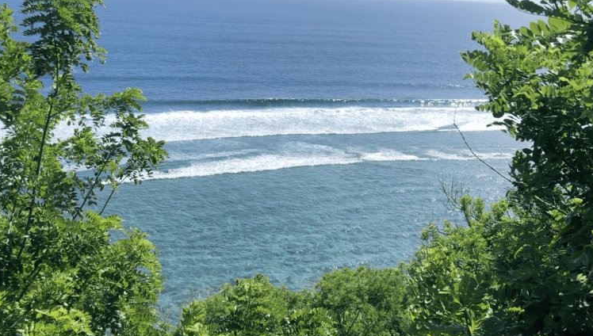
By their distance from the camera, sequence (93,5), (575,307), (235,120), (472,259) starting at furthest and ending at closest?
(235,120) > (472,259) > (93,5) > (575,307)

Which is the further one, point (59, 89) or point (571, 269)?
point (59, 89)

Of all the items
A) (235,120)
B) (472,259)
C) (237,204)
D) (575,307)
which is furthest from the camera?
(235,120)

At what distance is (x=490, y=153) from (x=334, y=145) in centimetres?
1363

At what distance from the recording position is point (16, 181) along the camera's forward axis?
7.69m

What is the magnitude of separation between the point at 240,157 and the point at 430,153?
54.6 feet

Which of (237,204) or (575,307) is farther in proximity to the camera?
(237,204)

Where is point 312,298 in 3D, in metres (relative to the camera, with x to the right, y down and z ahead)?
(0.56, 4.49, 18.38)

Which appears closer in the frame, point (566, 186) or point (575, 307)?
point (575, 307)

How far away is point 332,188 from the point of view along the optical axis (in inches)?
1479

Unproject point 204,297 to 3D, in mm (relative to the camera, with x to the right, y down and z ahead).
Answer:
(-4159, 5888, 24229)

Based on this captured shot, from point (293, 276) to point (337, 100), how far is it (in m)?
39.4

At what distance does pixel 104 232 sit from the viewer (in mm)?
7786

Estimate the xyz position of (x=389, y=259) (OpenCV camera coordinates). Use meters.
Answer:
(5.05, 4.96, 28.87)

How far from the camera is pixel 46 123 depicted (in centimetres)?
763

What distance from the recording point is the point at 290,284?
86.1 ft

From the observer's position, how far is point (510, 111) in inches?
202

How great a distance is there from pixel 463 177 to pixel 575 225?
3783cm

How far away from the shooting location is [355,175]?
40.3 m

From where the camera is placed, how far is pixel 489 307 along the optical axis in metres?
5.05

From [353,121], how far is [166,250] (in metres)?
31.1

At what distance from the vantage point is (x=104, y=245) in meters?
7.76

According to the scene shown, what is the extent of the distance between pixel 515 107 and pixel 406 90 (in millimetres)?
69348
